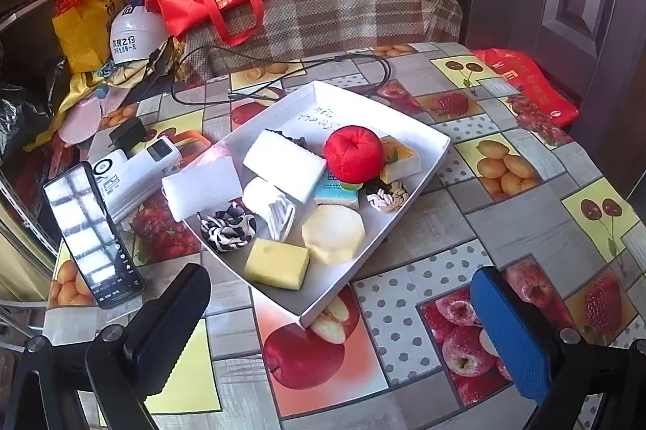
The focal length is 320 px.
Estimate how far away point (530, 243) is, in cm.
33.4
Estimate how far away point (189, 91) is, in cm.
60.3
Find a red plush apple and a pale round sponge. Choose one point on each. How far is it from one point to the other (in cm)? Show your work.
Red plush apple: pixel (354, 154), depth: about 34.1 cm
Pale round sponge: pixel (334, 233), depth: about 32.8 cm
Gap across the image: about 8.7 cm
Depth gap = 34.1 - 32.8 = 1.3 cm
Distance = sqrt(gap across the image^2 + depth gap^2) = sqrt(8.7^2 + 1.3^2) = 8.8 cm
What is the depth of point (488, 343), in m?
0.261
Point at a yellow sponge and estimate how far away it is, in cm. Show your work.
Pixel: (276, 262)
Edges: (271, 286), (281, 242)
Size in pixels = sqrt((281 - 271)^2 + (286 - 242)^2) = 45 px
True size: about 4.6 cm
Depth = focal length * true size / size in pixels = 320 * 4.6 / 45 = 32.7 cm
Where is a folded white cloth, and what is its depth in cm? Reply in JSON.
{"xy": [270, 205], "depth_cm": 32.7}
